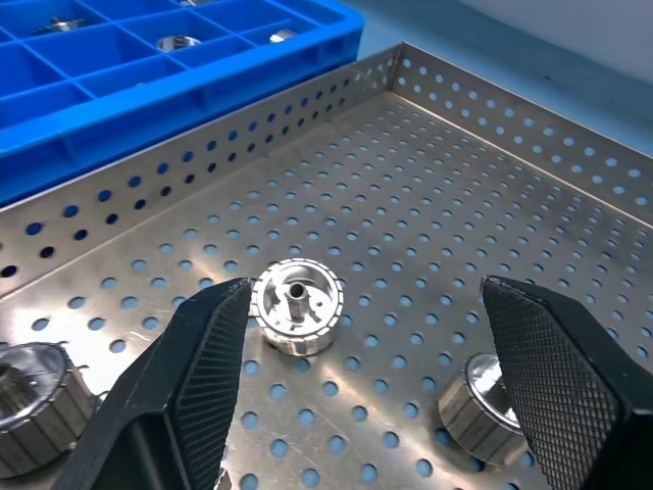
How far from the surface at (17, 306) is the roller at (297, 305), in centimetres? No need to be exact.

That's roughly 13 centimetres.

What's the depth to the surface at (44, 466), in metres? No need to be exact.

Roughly 0.14 metres.

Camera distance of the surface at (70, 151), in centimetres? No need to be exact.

18 centimetres, roughly.

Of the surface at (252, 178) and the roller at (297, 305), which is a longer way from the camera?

My answer is the surface at (252, 178).

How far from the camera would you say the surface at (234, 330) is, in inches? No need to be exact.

It's roughly 3 inches from the lens.

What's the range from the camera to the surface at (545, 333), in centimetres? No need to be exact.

Somewhere near 8 centimetres.

